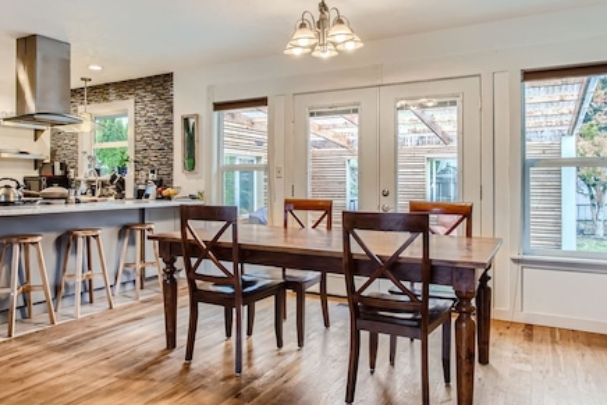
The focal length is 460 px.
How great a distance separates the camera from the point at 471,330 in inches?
84.9

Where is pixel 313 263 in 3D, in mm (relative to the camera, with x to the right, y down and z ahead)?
(58, 334, 2554)

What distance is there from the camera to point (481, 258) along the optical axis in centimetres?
216

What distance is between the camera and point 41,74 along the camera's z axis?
168 inches

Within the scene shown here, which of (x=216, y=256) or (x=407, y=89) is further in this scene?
(x=407, y=89)

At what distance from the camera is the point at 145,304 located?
4.21 metres

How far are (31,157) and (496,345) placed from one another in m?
6.40

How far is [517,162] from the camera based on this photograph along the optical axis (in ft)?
12.2

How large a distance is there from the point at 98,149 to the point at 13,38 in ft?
7.62

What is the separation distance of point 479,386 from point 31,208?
11.2ft

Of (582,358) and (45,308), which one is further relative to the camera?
(45,308)

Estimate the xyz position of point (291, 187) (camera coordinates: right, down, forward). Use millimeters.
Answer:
(-125, -170, 4857)

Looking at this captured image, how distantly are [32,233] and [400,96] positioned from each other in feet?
11.1

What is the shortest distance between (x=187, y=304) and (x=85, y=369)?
140 cm

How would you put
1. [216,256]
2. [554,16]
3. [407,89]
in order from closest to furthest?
1. [216,256]
2. [554,16]
3. [407,89]

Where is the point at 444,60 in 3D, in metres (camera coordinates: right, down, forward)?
(1.26, -1.27, 4.00)

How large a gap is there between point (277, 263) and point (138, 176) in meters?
3.99

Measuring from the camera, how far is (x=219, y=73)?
17.4ft

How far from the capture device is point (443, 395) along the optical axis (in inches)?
96.9

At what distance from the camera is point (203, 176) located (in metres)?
5.46

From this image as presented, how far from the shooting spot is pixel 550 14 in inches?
140

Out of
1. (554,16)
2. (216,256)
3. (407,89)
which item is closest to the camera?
(216,256)
